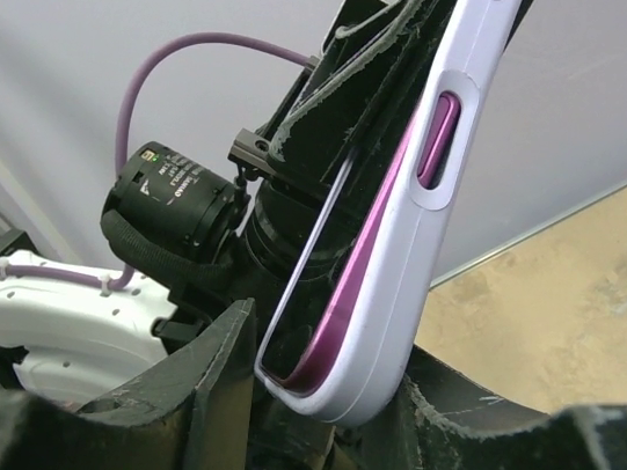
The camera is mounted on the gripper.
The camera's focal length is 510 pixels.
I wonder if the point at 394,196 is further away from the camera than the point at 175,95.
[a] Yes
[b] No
[b] No
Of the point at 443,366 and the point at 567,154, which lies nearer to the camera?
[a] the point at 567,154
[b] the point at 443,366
[b] the point at 443,366
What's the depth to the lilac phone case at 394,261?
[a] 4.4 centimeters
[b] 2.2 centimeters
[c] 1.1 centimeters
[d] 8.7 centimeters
[d] 8.7 centimeters
